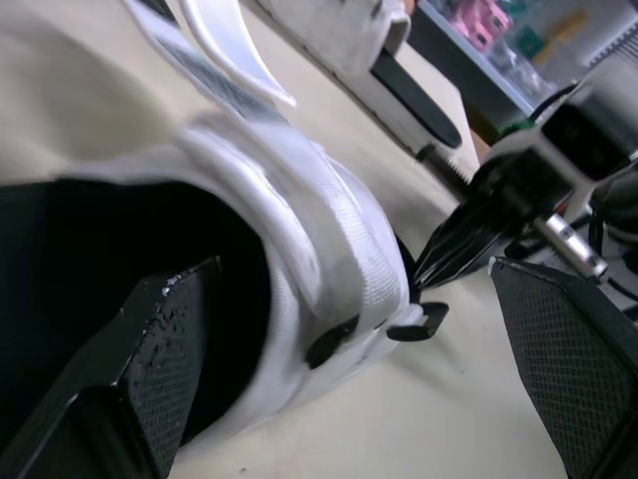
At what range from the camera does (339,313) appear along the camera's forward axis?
9.6 cm

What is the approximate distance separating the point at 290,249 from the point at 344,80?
295 millimetres

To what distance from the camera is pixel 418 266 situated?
19.5cm

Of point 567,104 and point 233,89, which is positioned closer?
point 233,89

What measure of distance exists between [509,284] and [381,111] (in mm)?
286

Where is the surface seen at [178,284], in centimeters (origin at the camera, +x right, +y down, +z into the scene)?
(-2.7, 0.9, 7.5)

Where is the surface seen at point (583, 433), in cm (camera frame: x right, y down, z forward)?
(4.5, 3.3, 6.5)

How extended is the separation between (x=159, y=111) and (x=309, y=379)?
0.459 ft

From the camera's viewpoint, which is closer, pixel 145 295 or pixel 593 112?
pixel 145 295

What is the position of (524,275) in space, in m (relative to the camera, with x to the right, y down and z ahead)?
(0.046, 0.008, 0.086)

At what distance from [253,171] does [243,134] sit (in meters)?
0.017

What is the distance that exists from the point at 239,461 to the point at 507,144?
20.9 cm

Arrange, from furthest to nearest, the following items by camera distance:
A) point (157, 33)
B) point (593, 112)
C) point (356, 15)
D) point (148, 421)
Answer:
point (356, 15)
point (593, 112)
point (157, 33)
point (148, 421)

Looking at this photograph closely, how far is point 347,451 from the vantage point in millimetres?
144

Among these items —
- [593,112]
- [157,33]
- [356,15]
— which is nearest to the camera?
[157,33]

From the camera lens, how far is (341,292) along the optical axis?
0.311 feet

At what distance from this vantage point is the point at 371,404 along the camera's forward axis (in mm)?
163

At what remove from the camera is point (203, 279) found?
0.086m

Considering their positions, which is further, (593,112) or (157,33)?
(593,112)

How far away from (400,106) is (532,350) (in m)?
0.301

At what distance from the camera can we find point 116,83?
0.575 feet

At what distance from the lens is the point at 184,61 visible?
0.107m

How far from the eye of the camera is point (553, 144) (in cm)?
20.0
